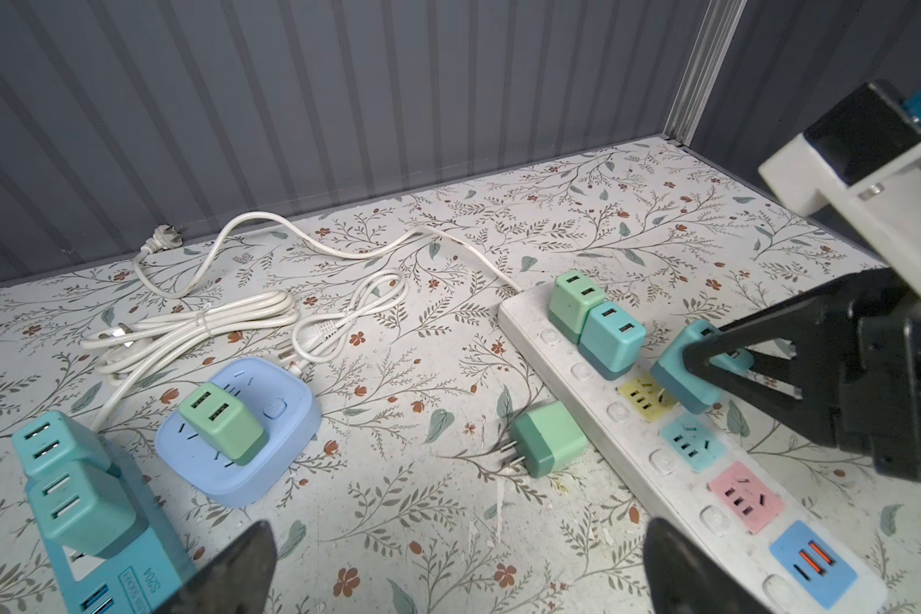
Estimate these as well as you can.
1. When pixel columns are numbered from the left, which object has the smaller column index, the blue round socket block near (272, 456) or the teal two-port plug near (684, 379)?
the blue round socket block
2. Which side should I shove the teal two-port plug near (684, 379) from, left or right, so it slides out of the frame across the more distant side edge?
right
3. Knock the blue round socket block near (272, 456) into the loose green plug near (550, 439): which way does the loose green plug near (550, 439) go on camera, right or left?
right
